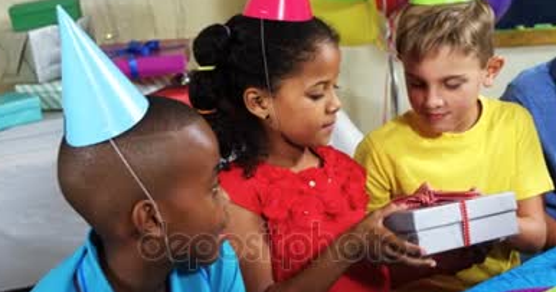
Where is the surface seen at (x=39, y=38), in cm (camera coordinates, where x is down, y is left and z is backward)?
(-30, 66, -249)

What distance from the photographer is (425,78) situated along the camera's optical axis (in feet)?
5.15

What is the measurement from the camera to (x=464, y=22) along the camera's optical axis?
1593mm

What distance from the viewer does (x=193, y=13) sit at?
3.01 metres

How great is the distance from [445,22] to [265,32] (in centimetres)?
34

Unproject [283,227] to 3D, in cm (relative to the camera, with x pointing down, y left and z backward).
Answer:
(14, -1, -148)

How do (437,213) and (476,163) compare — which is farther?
(476,163)

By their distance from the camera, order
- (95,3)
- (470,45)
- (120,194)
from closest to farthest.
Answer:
1. (120,194)
2. (470,45)
3. (95,3)

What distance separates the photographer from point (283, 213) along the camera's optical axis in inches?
57.7

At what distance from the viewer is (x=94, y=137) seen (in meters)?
1.03

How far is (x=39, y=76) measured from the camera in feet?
8.21

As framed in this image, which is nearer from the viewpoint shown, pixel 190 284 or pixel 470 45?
pixel 190 284

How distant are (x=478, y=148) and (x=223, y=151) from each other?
0.47 meters

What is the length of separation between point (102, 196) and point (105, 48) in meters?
1.76

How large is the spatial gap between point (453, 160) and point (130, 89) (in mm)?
763

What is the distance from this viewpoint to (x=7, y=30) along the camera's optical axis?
8.52 feet

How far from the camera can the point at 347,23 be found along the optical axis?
2624 mm

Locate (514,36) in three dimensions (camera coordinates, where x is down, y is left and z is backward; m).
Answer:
(-0.35, -0.76, -2.87)

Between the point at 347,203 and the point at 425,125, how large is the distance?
216mm

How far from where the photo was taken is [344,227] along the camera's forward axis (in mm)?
1528

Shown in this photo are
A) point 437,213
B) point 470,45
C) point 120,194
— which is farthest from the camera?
point 470,45

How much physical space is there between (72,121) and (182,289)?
299 mm

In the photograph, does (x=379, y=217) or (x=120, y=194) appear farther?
(x=379, y=217)
